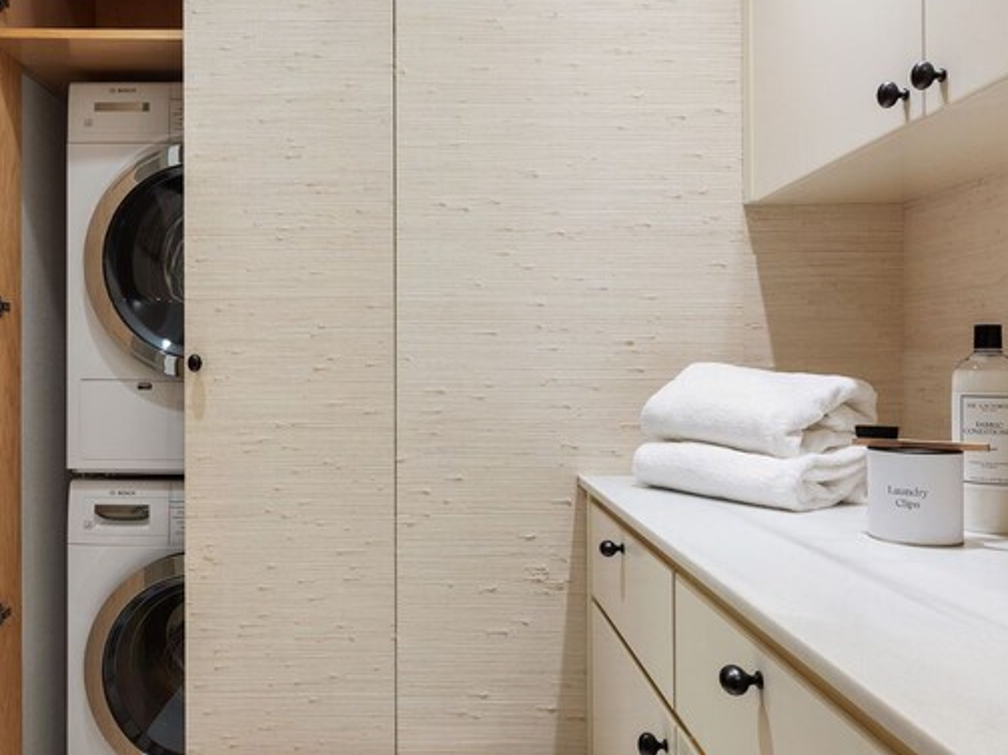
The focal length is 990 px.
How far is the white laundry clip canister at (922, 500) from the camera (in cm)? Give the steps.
Edges: (915, 440), (915, 546)
Physical size ≈ 13.3 cm
Size in the image = 546 - 440 = 106 px
Depth = focal length × physical size / size in the image = 990 × 13.3 / 106 = 124.2 cm
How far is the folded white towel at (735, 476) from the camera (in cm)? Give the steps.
Edges: (632, 475), (865, 479)
Physical size ≈ 37.0 cm
Size in the image = √((865 - 632)² + (479 - 475)²) = 233 px
Depth = focal length × physical size / size in the image = 990 × 37.0 / 233 = 157.2 cm
